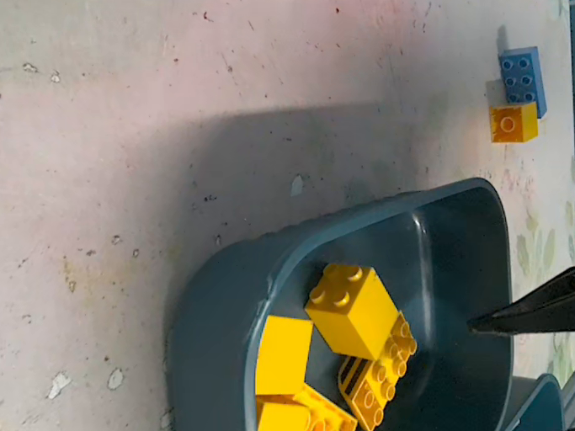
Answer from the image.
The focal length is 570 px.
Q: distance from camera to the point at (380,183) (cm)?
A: The depth is 38.5 cm.
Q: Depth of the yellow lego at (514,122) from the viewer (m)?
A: Its depth is about 0.495 m.
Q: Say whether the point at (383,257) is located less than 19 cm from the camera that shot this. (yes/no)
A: no
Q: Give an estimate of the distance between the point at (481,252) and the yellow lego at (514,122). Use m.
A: My estimate is 0.171 m.
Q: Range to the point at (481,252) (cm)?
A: 38.2 cm, roughly.
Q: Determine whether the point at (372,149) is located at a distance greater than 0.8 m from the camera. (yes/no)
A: no
